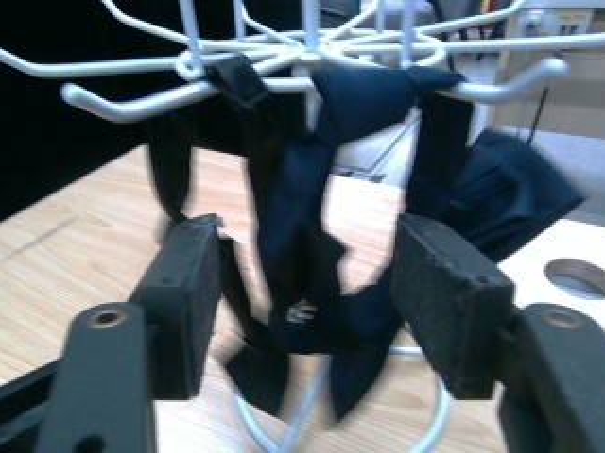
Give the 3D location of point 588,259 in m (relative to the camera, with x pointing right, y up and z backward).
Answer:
(0.236, -0.027, -0.354)

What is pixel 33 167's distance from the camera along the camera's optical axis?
100.3cm

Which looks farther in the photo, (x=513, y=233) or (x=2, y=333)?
(x=2, y=333)

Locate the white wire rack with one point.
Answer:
[159, 99]

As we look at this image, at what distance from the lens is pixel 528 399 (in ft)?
0.217

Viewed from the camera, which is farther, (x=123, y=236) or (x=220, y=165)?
(x=220, y=165)

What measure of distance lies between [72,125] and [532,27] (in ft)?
4.200

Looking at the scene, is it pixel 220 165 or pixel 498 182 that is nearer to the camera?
pixel 498 182

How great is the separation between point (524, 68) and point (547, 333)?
4.569 ft

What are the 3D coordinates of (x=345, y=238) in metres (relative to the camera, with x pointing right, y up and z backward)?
(0.039, -0.012, -0.390)

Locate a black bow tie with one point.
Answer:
[301,218]

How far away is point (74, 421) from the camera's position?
0.151ft

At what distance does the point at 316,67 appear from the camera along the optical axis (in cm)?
15.4

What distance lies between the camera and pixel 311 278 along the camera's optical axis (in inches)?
5.15

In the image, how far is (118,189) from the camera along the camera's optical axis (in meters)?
0.488

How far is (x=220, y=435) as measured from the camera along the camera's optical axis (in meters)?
0.240

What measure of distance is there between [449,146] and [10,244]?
46.2 cm

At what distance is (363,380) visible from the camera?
0.141 m

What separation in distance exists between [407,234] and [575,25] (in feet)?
4.392
